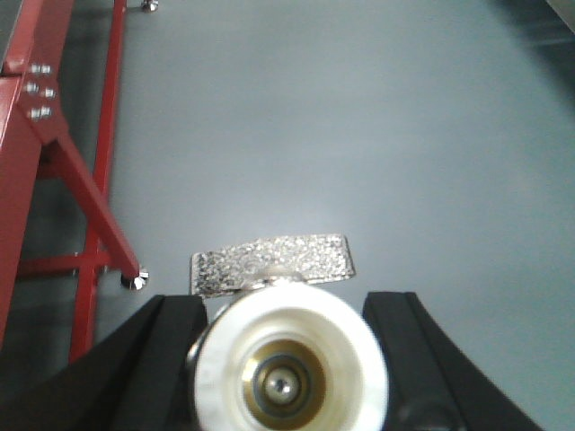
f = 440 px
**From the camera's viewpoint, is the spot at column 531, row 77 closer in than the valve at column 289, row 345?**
No.

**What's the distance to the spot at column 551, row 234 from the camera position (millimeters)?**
Estimated at 1352 mm.

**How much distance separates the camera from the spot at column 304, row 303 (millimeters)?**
Around 122 mm.

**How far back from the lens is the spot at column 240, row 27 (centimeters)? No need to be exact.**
Roughly 192 cm from the viewpoint.

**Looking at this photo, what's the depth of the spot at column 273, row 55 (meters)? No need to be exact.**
Approximately 1.82 m.

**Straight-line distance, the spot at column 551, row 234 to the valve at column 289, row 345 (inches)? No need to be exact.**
That's roughly 58 in.

